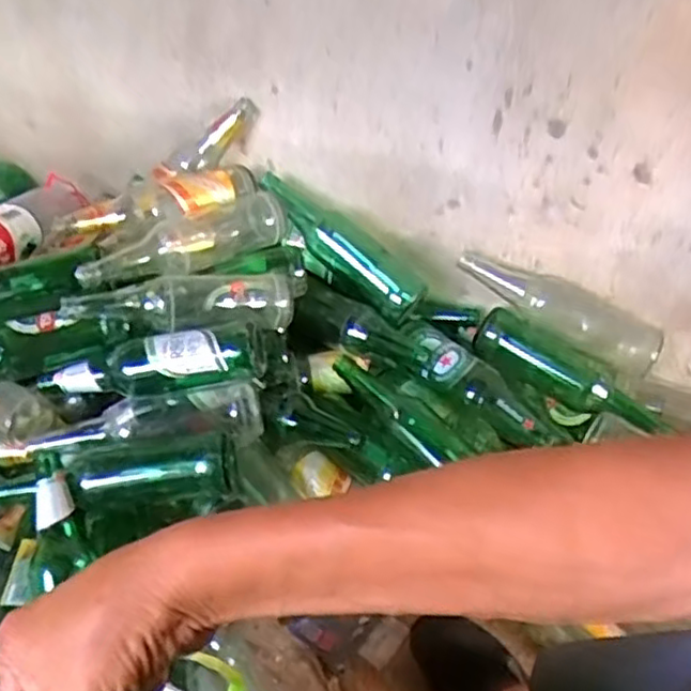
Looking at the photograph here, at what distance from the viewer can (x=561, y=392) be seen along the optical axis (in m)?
0.89

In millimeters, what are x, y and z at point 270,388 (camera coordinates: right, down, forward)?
(-91, 52, 882)

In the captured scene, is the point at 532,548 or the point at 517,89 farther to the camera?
the point at 517,89

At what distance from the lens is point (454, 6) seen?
28.54 inches

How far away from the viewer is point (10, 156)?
113.9 cm

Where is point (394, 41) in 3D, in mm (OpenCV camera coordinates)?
(52, -323, 773)

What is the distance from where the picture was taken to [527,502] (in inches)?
11.08

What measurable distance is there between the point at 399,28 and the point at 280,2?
142mm

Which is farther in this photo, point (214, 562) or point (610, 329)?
point (610, 329)

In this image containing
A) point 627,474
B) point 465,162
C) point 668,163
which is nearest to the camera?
point 627,474

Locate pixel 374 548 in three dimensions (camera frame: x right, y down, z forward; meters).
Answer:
(0.012, 0.083, 0.300)

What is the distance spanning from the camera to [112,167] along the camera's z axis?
1.06 metres

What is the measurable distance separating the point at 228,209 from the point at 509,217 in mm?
340

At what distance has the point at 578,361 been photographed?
87.9 centimetres

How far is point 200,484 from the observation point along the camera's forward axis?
739 mm

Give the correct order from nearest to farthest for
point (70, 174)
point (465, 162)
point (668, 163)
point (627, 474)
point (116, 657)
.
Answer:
point (627, 474) < point (116, 657) < point (668, 163) < point (465, 162) < point (70, 174)

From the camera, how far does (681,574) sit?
27.0 cm

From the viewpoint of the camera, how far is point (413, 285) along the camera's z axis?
0.91 meters

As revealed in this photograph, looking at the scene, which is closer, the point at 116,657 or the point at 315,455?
the point at 116,657

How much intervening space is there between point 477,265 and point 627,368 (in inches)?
8.90

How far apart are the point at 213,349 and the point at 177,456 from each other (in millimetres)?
121

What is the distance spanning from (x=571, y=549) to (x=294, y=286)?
2.218 feet

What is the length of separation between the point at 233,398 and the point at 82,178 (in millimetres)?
488
